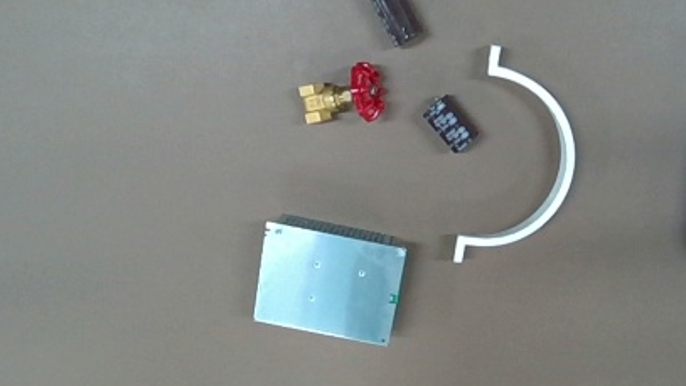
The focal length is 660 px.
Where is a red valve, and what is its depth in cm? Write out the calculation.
Location: (366, 91)
Edges: (363, 62), (370, 121)
Apparent size = sqrt((370 - 363)^2 + (121 - 62)^2) = 59 px
Physical size ≈ 5.1 cm
Depth = focal length * physical size / apparent size = 660 * 5.1 / 59 = 57.1 cm
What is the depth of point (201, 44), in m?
0.599
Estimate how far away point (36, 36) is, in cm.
60.6
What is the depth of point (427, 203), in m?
0.620
